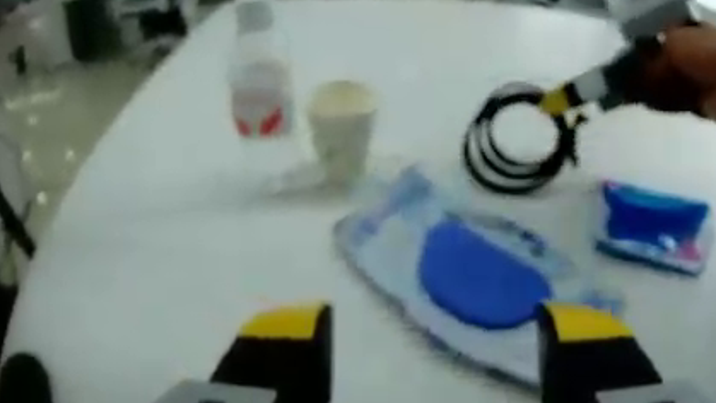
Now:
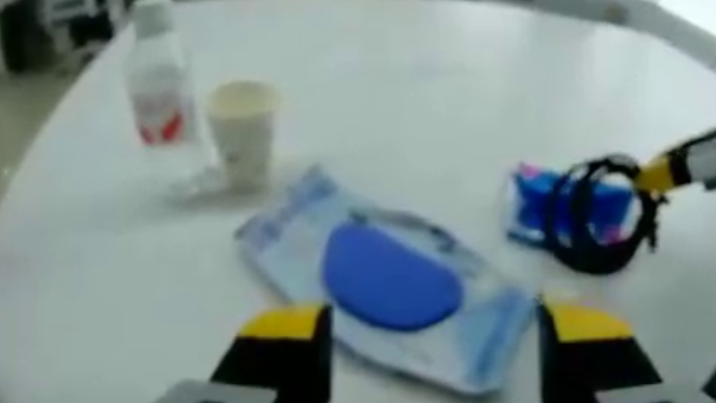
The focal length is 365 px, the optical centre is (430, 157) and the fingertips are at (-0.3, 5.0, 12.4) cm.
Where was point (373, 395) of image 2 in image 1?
[463, 391]
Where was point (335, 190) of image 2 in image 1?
[430, 190]
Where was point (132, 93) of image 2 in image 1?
[232, 86]
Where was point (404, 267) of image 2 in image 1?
[497, 267]
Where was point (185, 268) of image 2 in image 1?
[279, 259]
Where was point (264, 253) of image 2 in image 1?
[362, 248]
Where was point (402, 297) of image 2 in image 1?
[495, 297]
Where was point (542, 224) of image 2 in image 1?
[628, 235]
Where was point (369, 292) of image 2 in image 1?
[464, 291]
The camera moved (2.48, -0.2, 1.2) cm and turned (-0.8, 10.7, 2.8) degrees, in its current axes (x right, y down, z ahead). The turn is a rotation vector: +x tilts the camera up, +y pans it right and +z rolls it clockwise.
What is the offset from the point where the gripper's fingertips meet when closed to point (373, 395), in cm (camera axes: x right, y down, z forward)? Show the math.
Match in image 1: (463, 391)
Lens distortion: too large to triangulate
Depth by eye ≈ 18.3 cm
Right of the camera ≈ -3.4 cm
Down from the camera ≈ 14.3 cm
Offset = (right, down, depth) - fingertips = (-3.4, 14.3, 18.3) - (-0.3, 5.0, 12.4) = (-3.1, 9.3, 5.9) cm
Between the fingers? no
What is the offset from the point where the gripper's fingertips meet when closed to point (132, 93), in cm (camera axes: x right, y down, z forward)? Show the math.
Match in image 1: (232, 86)
Lens distortion: too large to triangulate
Depth by eye ≈ 20.3 cm
Right of the camera ≈ -22.5 cm
Down from the camera ≈ -4.9 cm
Offset = (right, down, depth) - fingertips = (-22.5, -4.9, 20.3) - (-0.3, 5.0, 12.4) = (-22.2, -9.9, 7.9) cm
Between the fingers? no
